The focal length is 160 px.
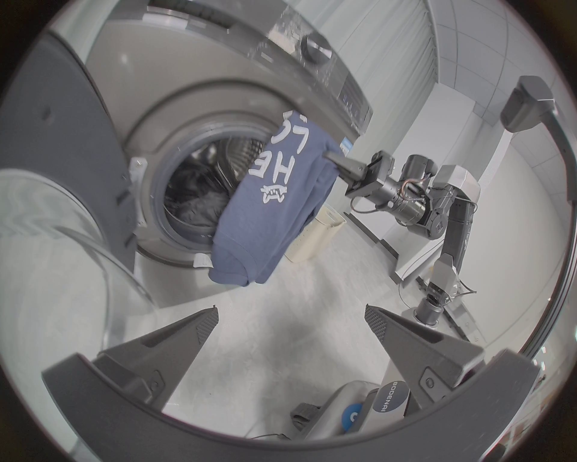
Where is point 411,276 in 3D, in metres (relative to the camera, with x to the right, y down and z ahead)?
(1.434, 0.541, 1.483)

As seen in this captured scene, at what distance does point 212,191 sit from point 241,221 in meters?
0.39

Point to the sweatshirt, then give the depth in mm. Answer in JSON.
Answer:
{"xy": [271, 199], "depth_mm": 227}

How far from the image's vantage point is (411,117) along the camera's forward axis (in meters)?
1.53

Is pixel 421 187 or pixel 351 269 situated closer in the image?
pixel 421 187

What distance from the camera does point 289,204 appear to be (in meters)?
0.24

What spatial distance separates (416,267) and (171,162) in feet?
6.97

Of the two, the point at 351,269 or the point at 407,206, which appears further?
the point at 351,269

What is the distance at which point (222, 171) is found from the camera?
1.811 ft

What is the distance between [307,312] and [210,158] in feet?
2.70

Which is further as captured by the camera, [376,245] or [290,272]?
[376,245]

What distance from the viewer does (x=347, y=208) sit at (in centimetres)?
253.4

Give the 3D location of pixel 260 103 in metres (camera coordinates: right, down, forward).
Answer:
(-0.047, -0.209, 0.211)

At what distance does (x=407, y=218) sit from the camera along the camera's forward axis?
0.25 metres

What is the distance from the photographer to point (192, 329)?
66mm

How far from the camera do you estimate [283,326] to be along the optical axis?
2.068ft

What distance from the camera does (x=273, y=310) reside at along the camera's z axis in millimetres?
672

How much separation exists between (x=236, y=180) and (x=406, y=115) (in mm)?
2346

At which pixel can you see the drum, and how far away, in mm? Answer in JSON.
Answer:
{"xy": [190, 201], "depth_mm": 507}
